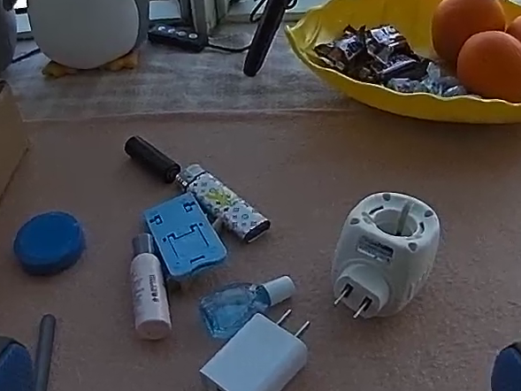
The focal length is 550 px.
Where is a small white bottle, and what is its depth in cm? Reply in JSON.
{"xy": [147, 274], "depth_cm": 32.0}
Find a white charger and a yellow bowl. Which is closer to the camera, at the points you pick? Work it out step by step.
White charger: at (259, 358), depth ≈ 27.1 cm
Yellow bowl: at (407, 7), depth ≈ 53.1 cm
Depths: 27.1 < 53.1
Closer to the camera: white charger
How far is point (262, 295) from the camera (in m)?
0.31
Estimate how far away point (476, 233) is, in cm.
35.3
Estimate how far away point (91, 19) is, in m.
0.50
